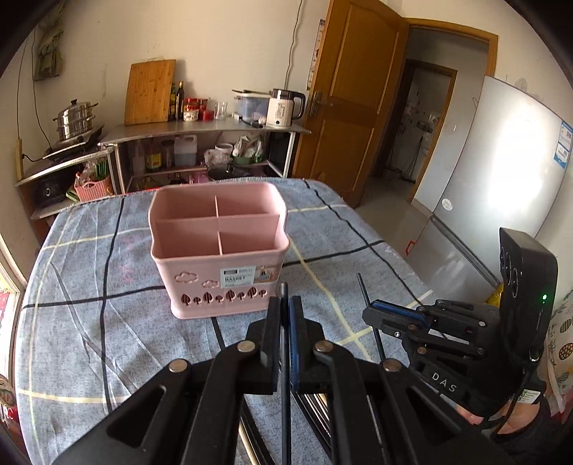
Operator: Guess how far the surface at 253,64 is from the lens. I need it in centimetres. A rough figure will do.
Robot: 112 cm
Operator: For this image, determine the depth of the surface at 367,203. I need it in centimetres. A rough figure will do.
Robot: 226 cm
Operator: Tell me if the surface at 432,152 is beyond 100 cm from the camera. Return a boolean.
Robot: true
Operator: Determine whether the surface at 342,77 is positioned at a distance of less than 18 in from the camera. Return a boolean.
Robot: false
